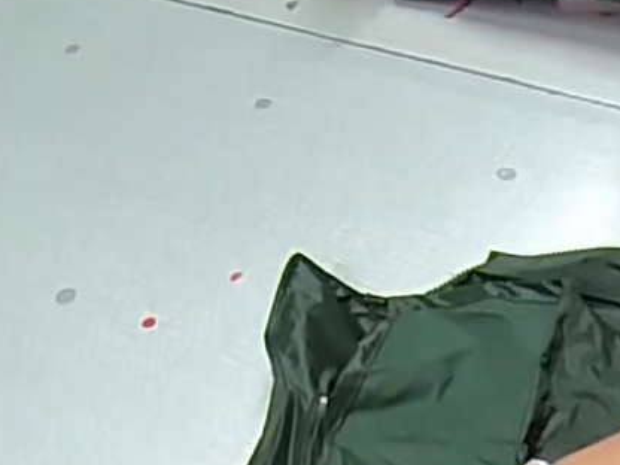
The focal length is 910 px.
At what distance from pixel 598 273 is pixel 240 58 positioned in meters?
0.408

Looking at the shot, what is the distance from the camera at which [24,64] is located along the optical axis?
2.832 ft

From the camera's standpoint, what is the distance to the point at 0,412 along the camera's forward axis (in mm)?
572

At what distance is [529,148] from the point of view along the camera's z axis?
0.678 meters

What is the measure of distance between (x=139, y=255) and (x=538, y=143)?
30.5cm

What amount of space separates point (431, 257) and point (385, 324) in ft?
0.302

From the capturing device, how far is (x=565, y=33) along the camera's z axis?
0.767 m

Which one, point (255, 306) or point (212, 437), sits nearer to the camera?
point (212, 437)

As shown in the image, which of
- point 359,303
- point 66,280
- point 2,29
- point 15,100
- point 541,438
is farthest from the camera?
point 2,29

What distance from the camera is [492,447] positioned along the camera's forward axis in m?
0.460

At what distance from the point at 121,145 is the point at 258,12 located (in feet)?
0.700

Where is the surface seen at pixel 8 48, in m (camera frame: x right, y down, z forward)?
(-0.290, -0.177, 0.891)

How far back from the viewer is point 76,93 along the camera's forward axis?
813mm

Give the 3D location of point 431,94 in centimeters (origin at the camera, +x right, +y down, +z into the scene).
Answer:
(10.1, -11.4, 75.2)

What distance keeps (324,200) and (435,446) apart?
0.797ft

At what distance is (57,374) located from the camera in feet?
1.926

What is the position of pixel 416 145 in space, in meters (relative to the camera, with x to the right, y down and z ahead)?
(0.082, -0.067, 0.699)

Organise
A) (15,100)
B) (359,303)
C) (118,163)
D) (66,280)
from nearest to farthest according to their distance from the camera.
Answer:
1. (359,303)
2. (66,280)
3. (118,163)
4. (15,100)

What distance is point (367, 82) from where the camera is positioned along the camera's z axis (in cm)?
77.4

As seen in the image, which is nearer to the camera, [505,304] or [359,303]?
[505,304]

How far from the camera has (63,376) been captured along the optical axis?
0.584m

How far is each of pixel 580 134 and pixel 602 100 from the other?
1.70 inches

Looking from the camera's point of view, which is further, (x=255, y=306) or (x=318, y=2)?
(x=318, y=2)
